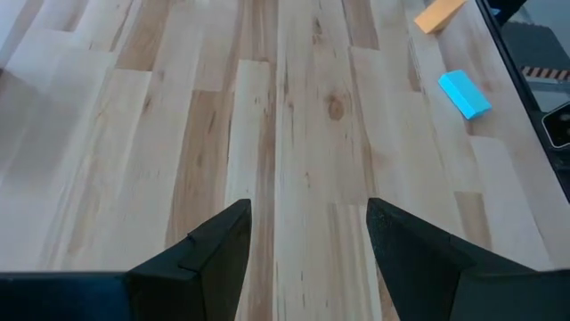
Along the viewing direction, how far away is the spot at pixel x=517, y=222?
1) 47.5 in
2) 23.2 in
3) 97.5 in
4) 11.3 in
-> 4
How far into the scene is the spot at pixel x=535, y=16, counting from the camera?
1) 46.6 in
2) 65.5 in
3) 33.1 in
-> 2
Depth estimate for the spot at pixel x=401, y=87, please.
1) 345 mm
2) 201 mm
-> 1
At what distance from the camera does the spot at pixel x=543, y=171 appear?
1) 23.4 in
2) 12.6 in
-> 2
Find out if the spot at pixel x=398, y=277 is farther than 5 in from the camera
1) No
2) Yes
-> 1
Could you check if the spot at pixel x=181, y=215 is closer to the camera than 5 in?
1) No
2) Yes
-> 1
